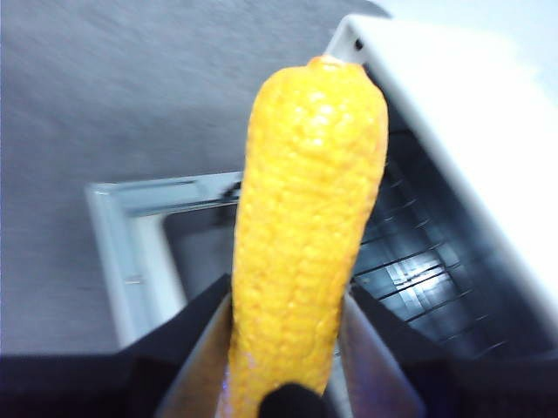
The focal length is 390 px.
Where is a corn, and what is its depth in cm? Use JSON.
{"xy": [307, 227], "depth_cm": 9.7}
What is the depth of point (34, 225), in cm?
31.3
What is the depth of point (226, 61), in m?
0.535
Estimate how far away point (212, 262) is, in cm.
35.7
